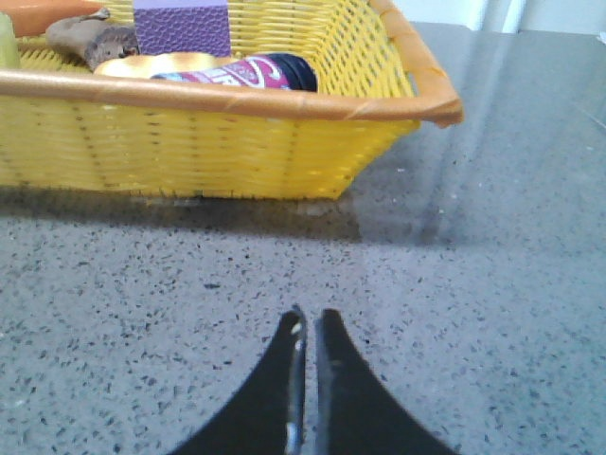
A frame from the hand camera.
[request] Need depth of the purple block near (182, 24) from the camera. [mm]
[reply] 296 mm
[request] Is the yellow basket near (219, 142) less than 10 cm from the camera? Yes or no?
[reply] no
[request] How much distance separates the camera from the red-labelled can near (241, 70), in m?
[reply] 0.232 m
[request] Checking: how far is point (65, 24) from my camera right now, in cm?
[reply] 34.6 cm
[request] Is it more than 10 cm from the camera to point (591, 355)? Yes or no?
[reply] yes
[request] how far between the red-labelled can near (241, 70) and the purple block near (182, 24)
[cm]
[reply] 9.3 cm
